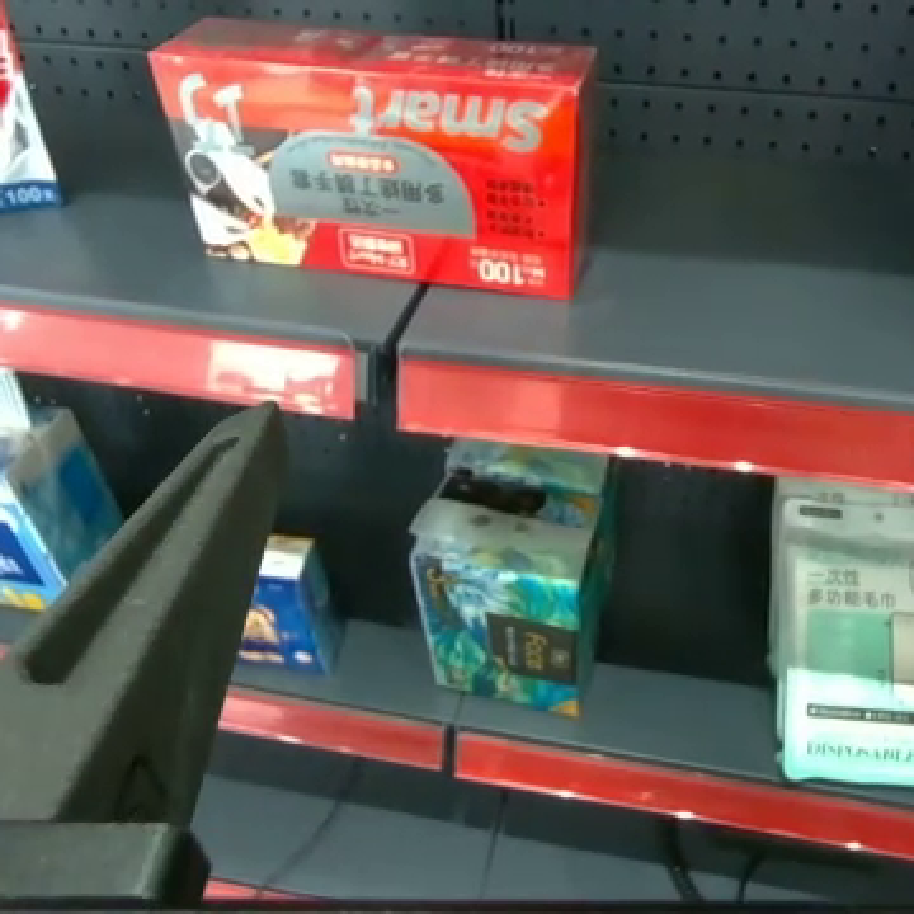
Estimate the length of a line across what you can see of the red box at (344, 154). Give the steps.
Physical size ≈ 22.9 cm
Opposite edges: (177, 141), (584, 173)
Apparent size = sqrt((584 - 177)^2 + (173 - 141)^2) = 408 px
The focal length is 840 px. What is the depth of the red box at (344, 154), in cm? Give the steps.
Depth = focal length * physical size / apparent size = 840 * 22.9 / 408 = 47.1 cm
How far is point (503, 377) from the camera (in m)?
0.440
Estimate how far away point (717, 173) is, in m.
0.611
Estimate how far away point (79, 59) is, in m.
0.662
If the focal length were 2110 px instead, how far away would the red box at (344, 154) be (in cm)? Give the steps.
Depth = focal length * physical size / apparent size = 2110 * 22.9 / 408 = 118.4 cm
